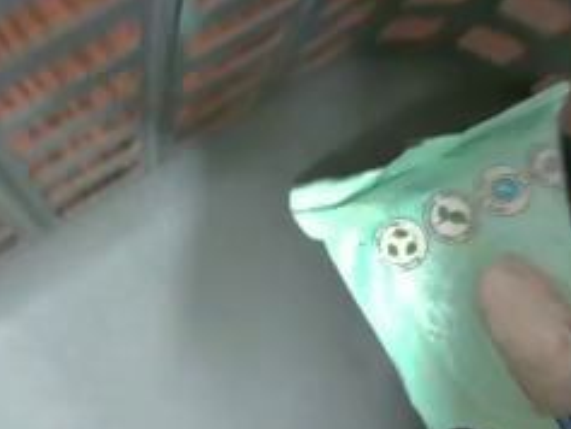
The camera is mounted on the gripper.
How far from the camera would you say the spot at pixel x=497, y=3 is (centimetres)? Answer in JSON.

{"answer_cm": 21.2}

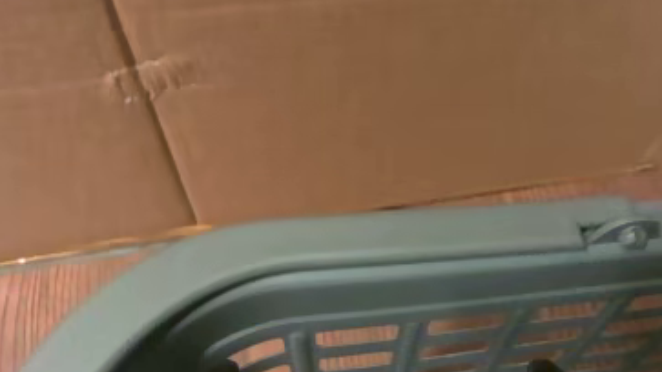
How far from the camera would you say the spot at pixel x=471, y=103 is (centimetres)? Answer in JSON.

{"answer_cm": 39.4}

